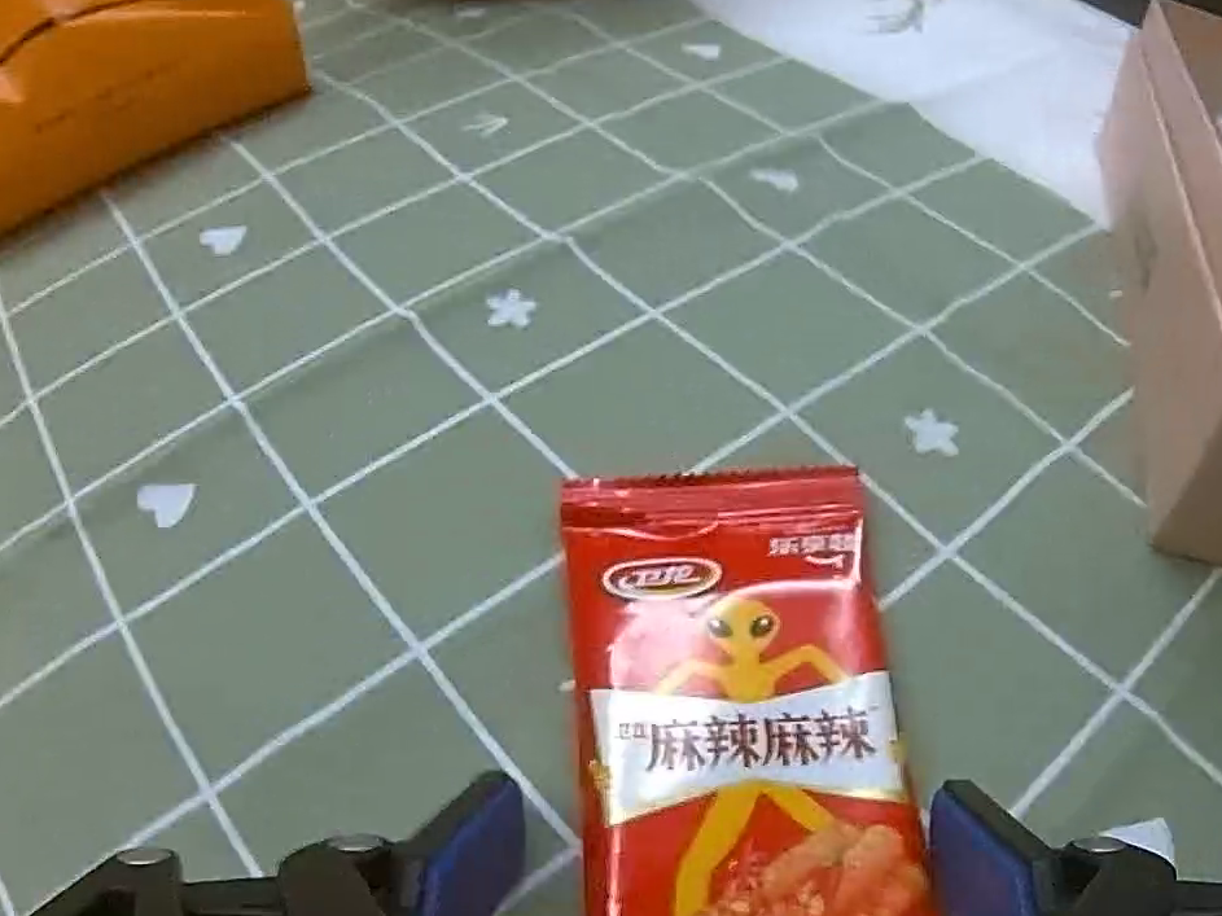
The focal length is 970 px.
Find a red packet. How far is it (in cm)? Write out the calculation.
Location: (750, 828)
Edge pixels: (583, 776), (903, 759)
Size in the image = √((903 − 583)² + (776 − 759)²) = 320 px
Real size ≈ 5.6 cm
Distance = focal length × real size / size in the image = 970 × 5.6 / 320 = 17.0 cm
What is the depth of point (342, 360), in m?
0.231
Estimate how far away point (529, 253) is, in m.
0.261
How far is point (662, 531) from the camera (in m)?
0.194
